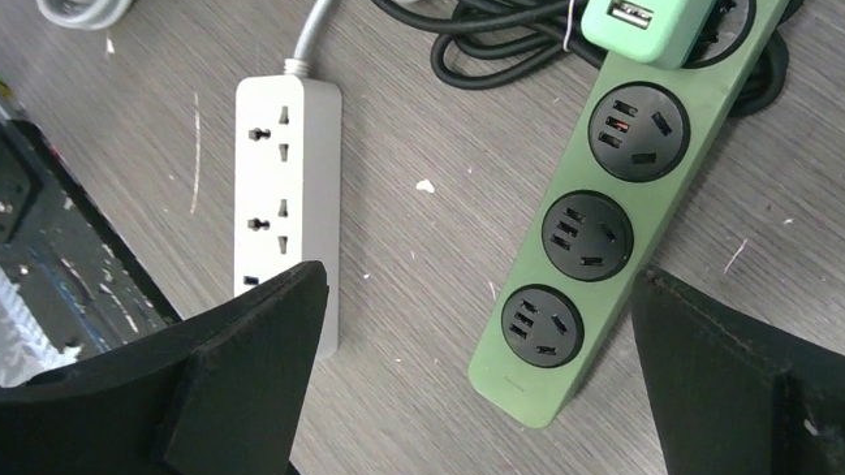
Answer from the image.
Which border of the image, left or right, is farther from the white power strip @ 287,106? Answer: right
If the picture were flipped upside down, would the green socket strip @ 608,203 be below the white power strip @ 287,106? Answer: no
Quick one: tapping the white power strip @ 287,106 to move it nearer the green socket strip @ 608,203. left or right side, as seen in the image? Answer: left
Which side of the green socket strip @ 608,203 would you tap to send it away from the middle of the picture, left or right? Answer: left
